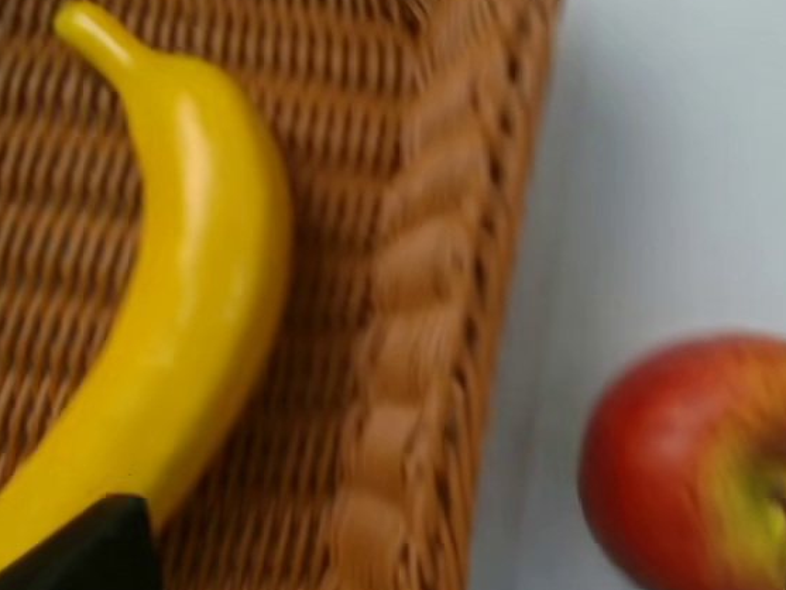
Q1. Is the basket at (393,69) on the gripper's right or left side?
A1. left

Q2. Camera view: the banana at (160,397) left or right of the gripper?
A2. left

Q3. Would moving the gripper 20 centimetres in its pointing direction leave it still before the banana at (160,397)? Reply YES or NO.
A3. NO

Q4. How much farther forward along the tool axis is the basket at (393,69) than the fingertips? Round it. Say it as you would aloud.
A4. seventeen centimetres

